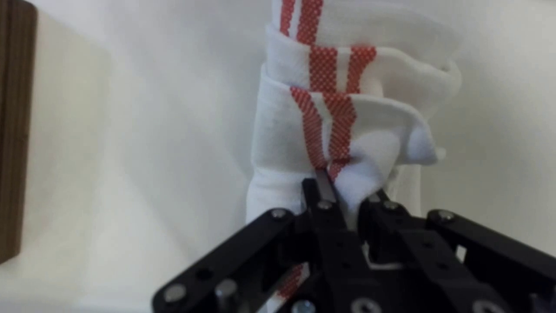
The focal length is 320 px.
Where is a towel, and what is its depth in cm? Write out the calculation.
Position in the image: (286, 134)
Endpoints: (256, 106), (429, 125)
Apparent size = √((429 - 256)² + (125 - 106)²) = 174 px
Actual size ≈ 7.5 cm
Depth = focal length × actual size / apparent size = 320 × 7.5 / 174 = 13.8 cm
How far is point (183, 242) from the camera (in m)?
0.193
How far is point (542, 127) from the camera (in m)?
0.180
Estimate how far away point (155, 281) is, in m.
0.196
